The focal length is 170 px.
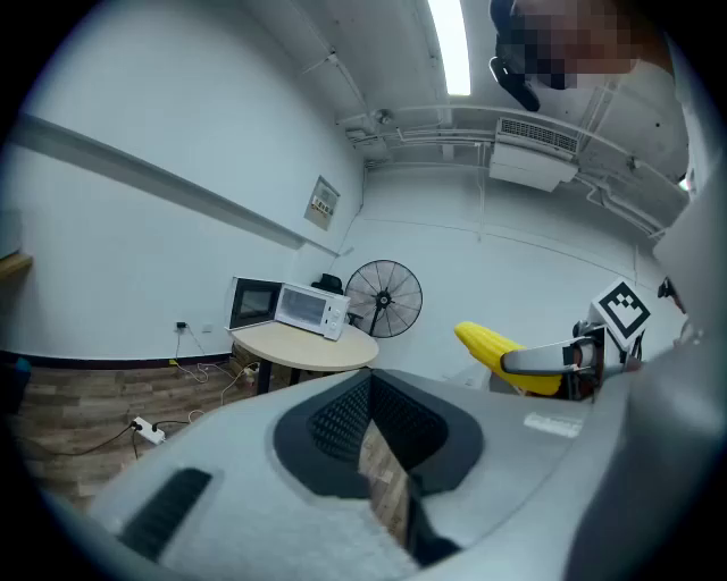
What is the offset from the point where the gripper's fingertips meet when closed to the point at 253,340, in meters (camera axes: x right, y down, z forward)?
(-0.508, 0.182, 0.547)

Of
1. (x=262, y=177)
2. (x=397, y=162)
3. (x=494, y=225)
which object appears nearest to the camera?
(x=262, y=177)

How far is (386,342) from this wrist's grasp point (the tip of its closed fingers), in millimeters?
2139

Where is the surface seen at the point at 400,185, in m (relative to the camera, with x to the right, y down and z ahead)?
(0.499, -1.549, 2.341)

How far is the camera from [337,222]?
2.297 meters

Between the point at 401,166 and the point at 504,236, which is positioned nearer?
the point at 504,236

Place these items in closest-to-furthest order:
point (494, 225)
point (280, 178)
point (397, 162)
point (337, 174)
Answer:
point (280, 178) < point (494, 225) < point (337, 174) < point (397, 162)

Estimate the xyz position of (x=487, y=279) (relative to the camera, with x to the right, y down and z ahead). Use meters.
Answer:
(1.386, -0.092, 1.736)

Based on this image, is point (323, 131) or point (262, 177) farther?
point (323, 131)

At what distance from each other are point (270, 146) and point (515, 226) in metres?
2.765

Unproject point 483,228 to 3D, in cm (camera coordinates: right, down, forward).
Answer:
(142.6, -72.9, 181.3)

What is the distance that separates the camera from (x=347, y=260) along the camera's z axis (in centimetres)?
254.9

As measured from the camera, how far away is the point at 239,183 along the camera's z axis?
41.97 inches

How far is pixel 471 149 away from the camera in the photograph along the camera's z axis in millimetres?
1846

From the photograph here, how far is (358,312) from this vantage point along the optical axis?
1790mm

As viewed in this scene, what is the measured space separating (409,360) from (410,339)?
0.846 feet

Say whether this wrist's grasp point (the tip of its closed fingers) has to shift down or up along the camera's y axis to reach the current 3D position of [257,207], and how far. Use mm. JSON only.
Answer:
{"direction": "up", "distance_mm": 767}

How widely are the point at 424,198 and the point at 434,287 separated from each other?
50.19 inches

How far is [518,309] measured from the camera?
1.543 meters

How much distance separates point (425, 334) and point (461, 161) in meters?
2.440

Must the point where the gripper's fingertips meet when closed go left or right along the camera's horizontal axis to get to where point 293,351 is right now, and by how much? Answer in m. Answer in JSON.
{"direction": "left", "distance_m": 0.338}

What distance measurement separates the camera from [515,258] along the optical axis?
1621mm

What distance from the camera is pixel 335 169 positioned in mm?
1947

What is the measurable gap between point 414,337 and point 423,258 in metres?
0.998

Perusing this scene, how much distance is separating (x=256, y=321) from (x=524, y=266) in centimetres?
256.2

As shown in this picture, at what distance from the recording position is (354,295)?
173.8cm

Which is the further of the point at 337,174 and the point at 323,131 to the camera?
the point at 337,174
